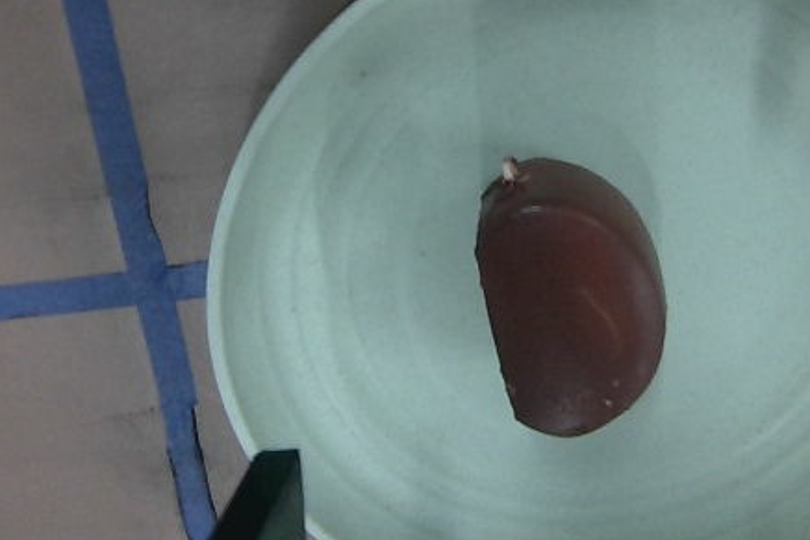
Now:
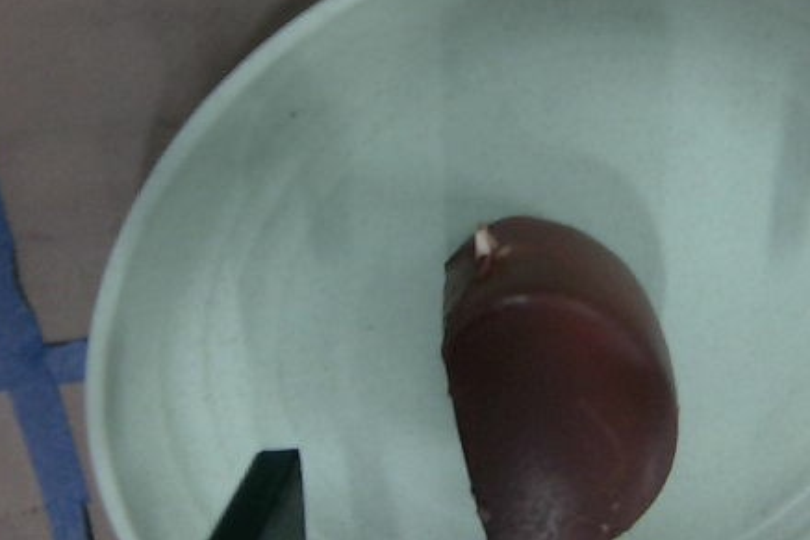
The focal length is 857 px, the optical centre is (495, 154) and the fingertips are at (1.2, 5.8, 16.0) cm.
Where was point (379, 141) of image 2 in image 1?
[429, 98]
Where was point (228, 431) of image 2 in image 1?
[310, 340]
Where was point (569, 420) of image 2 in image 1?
[575, 306]
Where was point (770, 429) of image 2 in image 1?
[760, 353]
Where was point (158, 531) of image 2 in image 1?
[256, 415]
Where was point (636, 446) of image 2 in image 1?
[630, 329]
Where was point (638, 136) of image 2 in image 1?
[634, 95]
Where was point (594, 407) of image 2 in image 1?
[595, 295]
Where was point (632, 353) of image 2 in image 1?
[625, 253]
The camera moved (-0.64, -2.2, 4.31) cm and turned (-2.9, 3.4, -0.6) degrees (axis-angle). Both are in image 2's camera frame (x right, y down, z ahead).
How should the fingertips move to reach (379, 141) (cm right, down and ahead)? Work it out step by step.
Same point in image 1: (429, 98)
Lens distortion: small
With the camera's turn undone = (429, 98) rotated by (2.9, -3.4, 0.6) degrees = (378, 53)
Parallax in y = 53 - 141 = -88 px
Pixels from centre = 53 - 154 = -101 px
Depth = (focal length * move down - pixels from centre * move ahead) / parallax = (857 * (-2.2) - (-101) * 4.31) / (-88) = (-1885.4 - (-435.31)) / (-88) = -1450.09 / (-88) = 16.5 cm
Right of the camera = (x - centre x) * depth / focal length = (379 - 495) * 16.5 / 857 = -2.2 cm
Down from the camera = (y - centre y) * depth / focal length = (141 - 154) * 16.5 / 857 = -0.3 cm
From the fingertips = (right, down, depth) - fingertips = (-2.2, -0.3, 16.5) - (1.2, 5.8, 16.0) = (-3.4, -6.1, 0.5) cm
Would the fingertips close on that exact spot? no
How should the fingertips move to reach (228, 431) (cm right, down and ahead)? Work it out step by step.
Same point in image 1: (310, 340)
Lens distortion: small
With the camera's turn undone = (310, 340) rotated by (2.9, -3.4, 0.6) degrees = (256, 295)
Parallax in y = 295 - 431 = -136 px
Pixels from centre = 295 - 154 = 141 px
Depth = (focal length * move down - pixels from centre * move ahead) / parallax = (857 * (-2.2) - 141 * 4.31) / (-136) = (-1885.4 - 607.71) / (-136) = -2493.11 / (-136) = 18.3 cm
Right of the camera = (x - centre x) * depth / focal length = (228 - 495) * 18.3 / 857 = -5.7 cm
Down from the camera = (y - centre y) * depth / focal length = (431 - 154) * 18.3 / 857 = 5.9 cm
From the fingertips = (right, down, depth) - fingertips = (-5.7, 5.9, 18.3) - (1.2, 5.8, 16.0) = (-6.9, 0.1, 2.3) cm
Would the fingertips close on that exact spot? no
